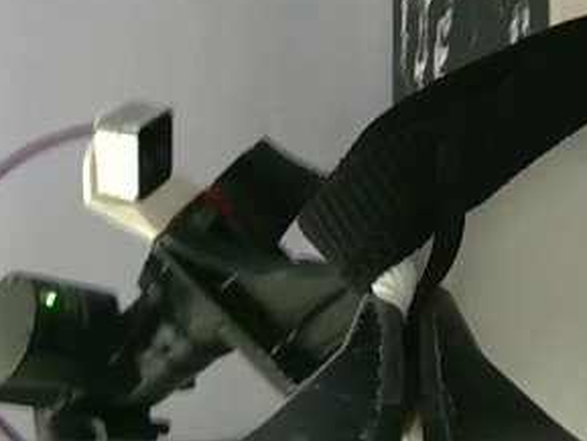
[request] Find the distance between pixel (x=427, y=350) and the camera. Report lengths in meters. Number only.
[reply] 0.106
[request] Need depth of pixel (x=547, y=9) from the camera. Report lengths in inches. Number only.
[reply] 23.4
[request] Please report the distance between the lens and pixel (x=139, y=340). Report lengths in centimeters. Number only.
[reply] 44.2
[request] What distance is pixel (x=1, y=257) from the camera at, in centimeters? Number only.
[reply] 83.6
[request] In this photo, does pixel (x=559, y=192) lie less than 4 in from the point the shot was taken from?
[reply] No.
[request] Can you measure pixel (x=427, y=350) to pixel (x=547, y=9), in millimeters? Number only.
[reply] 552
